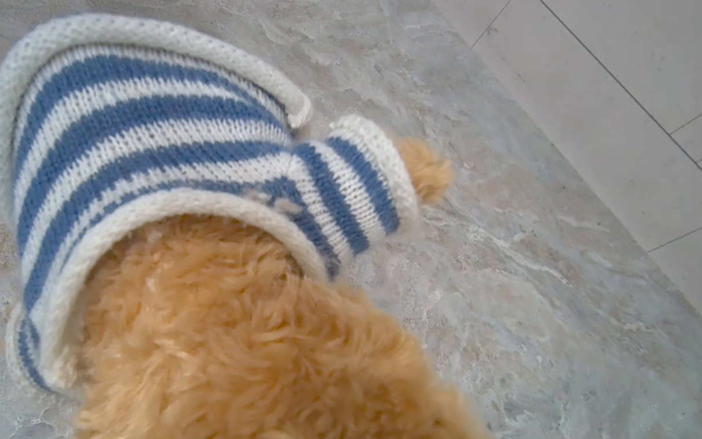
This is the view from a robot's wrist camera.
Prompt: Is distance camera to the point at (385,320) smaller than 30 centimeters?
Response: Yes.

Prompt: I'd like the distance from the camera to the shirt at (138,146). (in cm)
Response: 9.9 centimeters.

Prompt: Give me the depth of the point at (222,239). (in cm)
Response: 10.5 centimeters.

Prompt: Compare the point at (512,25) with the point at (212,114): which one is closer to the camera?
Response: The point at (212,114).

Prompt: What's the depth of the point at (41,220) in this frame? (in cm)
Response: 9.4 centimeters.

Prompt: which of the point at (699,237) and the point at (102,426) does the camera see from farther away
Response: The point at (699,237).

